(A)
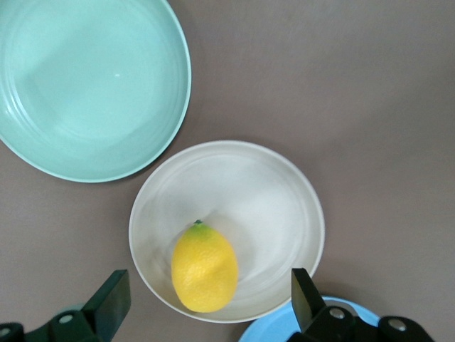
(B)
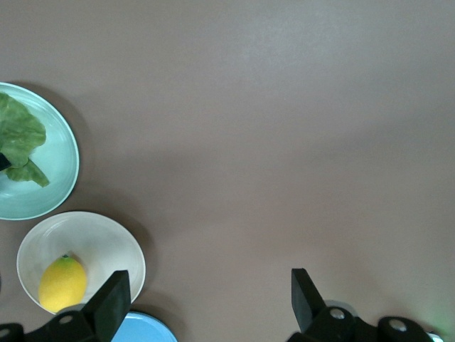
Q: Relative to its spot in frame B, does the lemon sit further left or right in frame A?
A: right
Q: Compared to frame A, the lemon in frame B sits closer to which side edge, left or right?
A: left
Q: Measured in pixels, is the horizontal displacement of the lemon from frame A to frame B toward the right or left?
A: left
